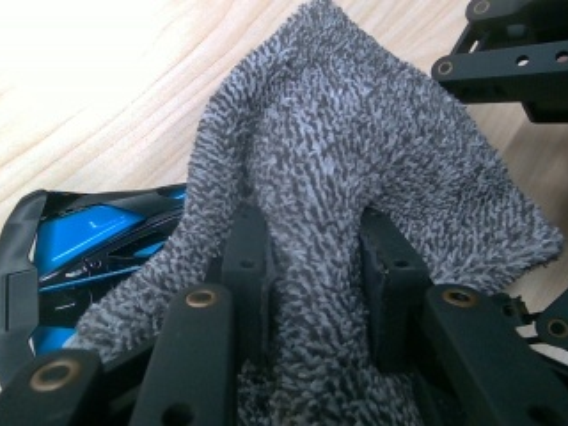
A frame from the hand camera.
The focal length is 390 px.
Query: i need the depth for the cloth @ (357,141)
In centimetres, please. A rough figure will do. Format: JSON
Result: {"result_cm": 9}
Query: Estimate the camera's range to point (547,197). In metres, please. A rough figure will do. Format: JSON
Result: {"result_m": 0.17}
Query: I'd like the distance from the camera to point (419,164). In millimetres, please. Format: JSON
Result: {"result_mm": 93}
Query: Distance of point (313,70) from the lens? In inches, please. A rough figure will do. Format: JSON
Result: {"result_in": 4}
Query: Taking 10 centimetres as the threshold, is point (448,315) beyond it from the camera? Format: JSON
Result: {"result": false}
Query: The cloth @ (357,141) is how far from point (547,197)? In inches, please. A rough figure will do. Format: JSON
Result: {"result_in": 5}
